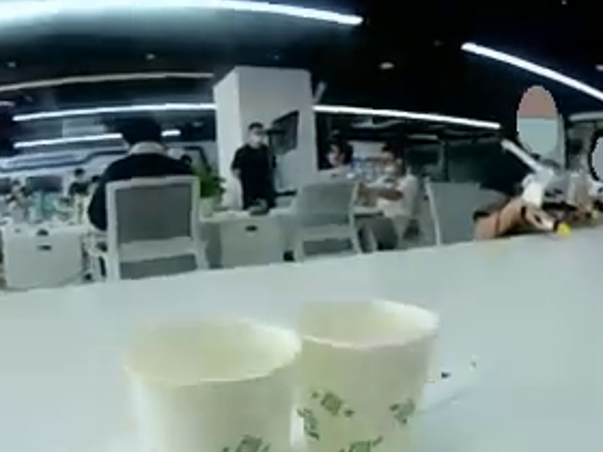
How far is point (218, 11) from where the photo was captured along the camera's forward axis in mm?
2657

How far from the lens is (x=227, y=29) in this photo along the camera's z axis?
2.85 meters

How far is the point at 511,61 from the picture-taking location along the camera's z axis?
3.31 metres

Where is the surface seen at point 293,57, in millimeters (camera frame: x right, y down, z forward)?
(-26, -1265, 3262)

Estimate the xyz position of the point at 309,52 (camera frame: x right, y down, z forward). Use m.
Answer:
(0.086, -1.285, 3.226)

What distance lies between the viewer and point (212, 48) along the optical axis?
304.1 centimetres

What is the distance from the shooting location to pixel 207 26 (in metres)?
2.80

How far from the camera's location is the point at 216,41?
2.98m

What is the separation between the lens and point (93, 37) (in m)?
2.68

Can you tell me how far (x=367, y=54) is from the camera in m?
3.28

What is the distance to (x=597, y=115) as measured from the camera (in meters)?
3.99

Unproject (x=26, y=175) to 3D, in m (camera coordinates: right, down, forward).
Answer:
(-2.654, -0.549, 3.873)

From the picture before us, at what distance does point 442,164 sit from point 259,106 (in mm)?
2189
